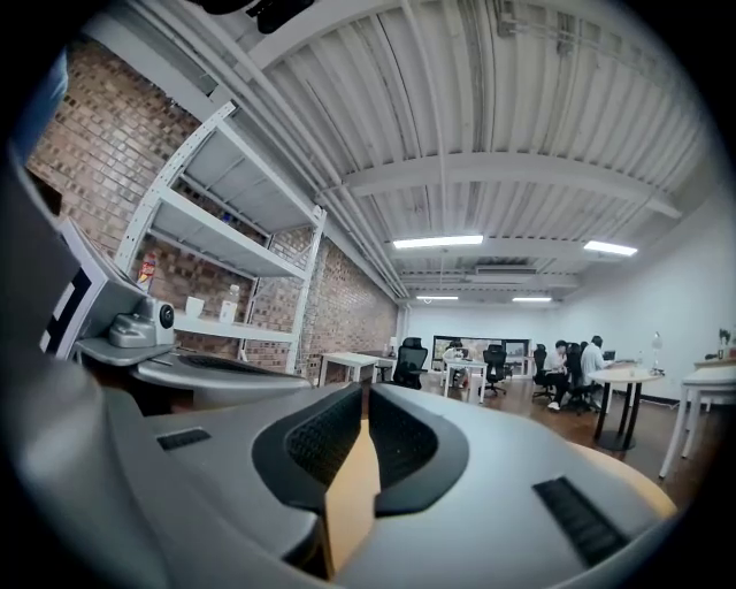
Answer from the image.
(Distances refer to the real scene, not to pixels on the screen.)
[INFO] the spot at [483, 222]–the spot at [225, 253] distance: 2.9 m.
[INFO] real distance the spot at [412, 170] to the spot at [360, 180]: 0.5 m.
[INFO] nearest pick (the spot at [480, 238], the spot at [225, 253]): The spot at [225, 253].
